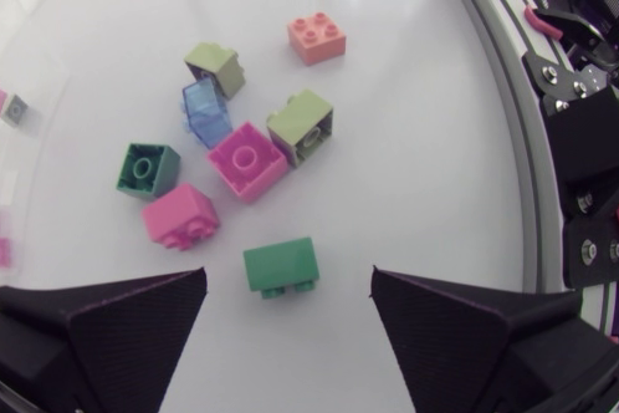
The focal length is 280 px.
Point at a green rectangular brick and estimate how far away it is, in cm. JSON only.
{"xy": [280, 269], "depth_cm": 12.1}
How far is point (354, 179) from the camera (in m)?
0.16
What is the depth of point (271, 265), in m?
0.12
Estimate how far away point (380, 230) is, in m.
0.15
